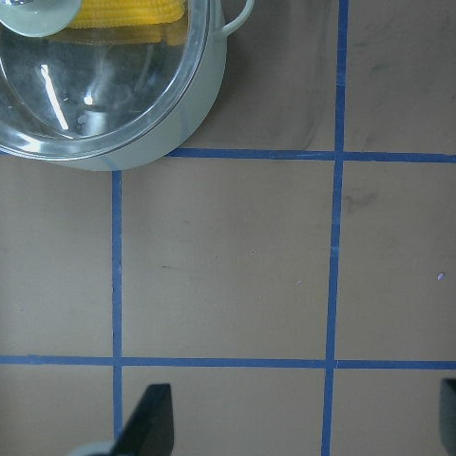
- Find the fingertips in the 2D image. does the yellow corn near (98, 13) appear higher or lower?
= higher
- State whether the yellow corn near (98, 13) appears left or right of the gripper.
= left
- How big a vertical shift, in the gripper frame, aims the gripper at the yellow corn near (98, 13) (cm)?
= up: 22.5
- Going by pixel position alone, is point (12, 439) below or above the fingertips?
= below
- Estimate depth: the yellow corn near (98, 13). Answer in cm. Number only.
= 38.4
